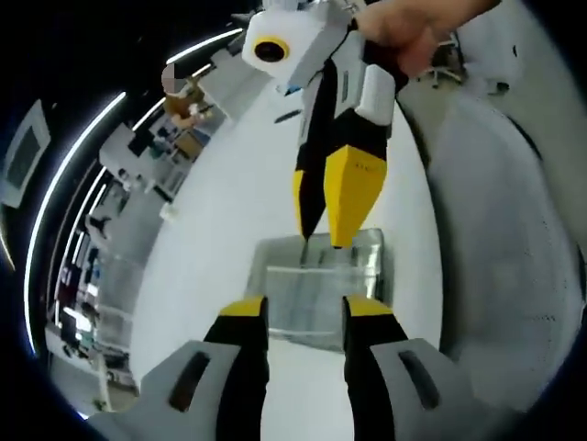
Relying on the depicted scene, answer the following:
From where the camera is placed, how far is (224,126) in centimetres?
123.4

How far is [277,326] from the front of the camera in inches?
10.16

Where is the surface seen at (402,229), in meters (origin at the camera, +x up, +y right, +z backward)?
(-0.023, 0.153, -0.270)

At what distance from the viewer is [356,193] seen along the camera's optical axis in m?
0.080

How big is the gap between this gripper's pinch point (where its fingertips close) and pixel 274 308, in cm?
19.2

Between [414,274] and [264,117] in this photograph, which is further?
[264,117]

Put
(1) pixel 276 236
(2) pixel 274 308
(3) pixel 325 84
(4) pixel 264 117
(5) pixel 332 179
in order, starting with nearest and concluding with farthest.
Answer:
(5) pixel 332 179 → (3) pixel 325 84 → (2) pixel 274 308 → (1) pixel 276 236 → (4) pixel 264 117

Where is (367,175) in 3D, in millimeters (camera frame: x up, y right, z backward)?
(17, 28, -79)

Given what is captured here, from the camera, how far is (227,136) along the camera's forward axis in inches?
39.52

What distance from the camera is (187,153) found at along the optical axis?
352.0 centimetres

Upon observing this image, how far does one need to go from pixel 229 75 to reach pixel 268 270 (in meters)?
1.286

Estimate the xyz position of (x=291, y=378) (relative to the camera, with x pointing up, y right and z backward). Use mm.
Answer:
(-256, -17, -223)

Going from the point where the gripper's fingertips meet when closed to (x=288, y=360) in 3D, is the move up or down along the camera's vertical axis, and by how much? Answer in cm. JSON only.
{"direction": "down", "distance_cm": 18.0}

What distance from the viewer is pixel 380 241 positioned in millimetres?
234

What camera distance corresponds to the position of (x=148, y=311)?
551mm

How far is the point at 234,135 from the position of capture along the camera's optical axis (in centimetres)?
93.8

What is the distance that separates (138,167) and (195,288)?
382.9 cm

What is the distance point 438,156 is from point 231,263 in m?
0.472

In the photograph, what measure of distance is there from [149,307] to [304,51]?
3.066ft

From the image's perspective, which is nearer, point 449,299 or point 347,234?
point 347,234

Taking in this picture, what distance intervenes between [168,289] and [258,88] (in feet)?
4.689

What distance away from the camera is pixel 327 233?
0.924 ft

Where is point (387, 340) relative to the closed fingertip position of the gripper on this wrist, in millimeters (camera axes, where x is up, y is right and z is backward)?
(-1, 37, 63)

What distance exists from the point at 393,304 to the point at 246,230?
1.178ft

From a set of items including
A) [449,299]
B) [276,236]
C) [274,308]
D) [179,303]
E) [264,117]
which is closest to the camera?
[449,299]

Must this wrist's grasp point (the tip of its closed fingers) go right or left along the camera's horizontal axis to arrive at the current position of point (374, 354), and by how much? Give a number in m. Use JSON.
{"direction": "right", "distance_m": 0.028}

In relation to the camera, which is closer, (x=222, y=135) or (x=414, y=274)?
(x=414, y=274)
